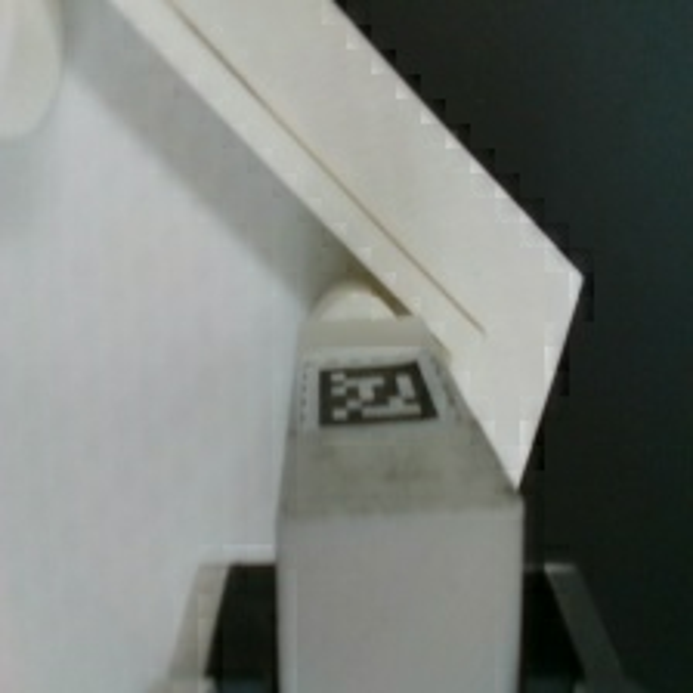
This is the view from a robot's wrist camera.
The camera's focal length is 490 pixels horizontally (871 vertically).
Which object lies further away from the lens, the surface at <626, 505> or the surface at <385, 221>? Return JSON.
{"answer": "surface at <626, 505>"}
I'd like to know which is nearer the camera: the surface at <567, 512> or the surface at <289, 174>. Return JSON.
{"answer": "surface at <289, 174>"}
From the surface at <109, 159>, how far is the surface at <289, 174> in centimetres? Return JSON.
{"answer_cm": 6.0}
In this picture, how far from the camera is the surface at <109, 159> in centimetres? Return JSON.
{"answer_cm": 14.5}
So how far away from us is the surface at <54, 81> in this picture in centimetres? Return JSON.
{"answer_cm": 14.1}
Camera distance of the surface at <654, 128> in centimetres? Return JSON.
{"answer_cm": 16.1}
